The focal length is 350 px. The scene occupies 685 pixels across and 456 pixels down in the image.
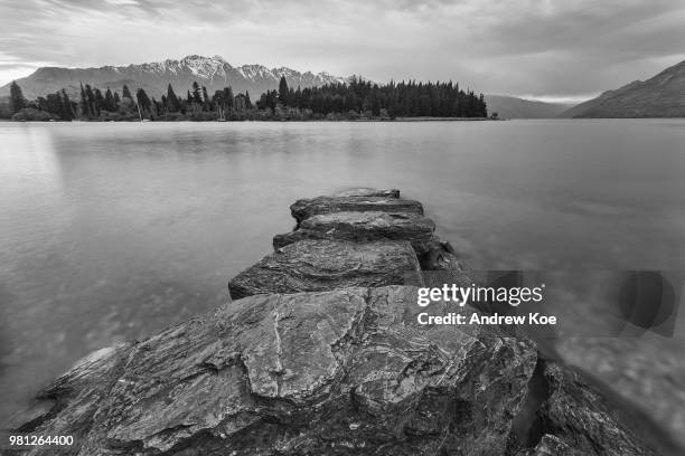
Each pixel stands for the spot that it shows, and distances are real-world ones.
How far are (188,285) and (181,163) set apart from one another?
125ft

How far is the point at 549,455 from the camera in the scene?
6.17 metres

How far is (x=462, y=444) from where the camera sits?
5.93m

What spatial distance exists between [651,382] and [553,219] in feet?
48.3

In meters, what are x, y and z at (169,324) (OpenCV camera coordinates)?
(-5.60, 3.14, 11.20)

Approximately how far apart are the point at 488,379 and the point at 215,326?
209 inches

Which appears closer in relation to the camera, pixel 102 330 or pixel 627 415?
pixel 627 415

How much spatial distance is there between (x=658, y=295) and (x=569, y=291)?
308 centimetres

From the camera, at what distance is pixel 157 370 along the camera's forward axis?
6078mm

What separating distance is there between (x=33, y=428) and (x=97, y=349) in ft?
9.33

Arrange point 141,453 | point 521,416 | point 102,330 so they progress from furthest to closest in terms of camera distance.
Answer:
1. point 102,330
2. point 521,416
3. point 141,453

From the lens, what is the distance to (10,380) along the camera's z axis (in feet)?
28.9

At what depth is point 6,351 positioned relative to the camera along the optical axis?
9.83 meters

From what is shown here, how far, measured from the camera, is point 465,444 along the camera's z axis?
235 inches

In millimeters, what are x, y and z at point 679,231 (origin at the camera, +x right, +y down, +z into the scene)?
(18850, 219, 19312)

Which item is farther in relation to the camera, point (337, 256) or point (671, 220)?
point (671, 220)

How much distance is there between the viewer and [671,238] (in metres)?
18.5

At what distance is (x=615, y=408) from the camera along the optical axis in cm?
823

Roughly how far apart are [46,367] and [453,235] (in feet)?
59.5

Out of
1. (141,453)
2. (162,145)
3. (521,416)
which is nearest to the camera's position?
(141,453)

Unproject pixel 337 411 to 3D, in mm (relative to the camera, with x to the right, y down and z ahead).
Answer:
(-76, 2765, 5191)

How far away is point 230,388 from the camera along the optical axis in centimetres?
538

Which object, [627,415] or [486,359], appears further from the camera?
[627,415]
